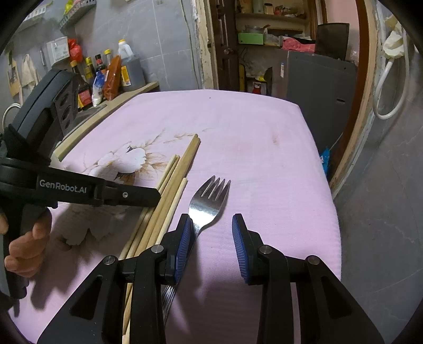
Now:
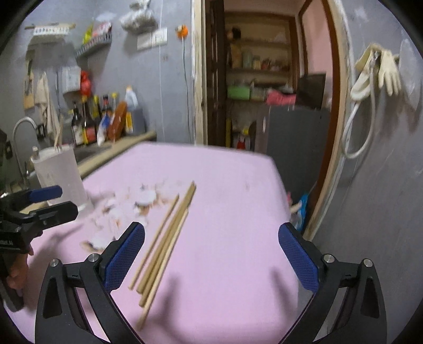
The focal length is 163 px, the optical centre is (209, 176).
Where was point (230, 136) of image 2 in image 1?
[245, 83]
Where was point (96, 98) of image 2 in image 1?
[88, 59]
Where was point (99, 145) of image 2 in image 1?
[95, 106]
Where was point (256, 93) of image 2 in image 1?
[270, 39]
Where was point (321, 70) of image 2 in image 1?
[343, 19]
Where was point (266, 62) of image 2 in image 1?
[280, 9]
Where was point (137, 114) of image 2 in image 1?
[134, 66]
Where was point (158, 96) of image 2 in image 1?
[156, 43]
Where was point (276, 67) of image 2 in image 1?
[291, 14]
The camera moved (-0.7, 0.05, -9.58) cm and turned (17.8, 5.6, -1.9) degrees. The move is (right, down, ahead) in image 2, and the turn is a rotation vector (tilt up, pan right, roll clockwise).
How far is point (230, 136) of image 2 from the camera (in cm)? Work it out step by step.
Match in image 1: (245, 83)
Lens distortion: too large to triangulate
Depth by eye ≈ 181.3 cm
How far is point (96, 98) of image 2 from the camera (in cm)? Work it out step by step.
Match in image 1: (88, 59)
Lens distortion: too large to triangulate
Depth by eye ≈ 69.5 cm
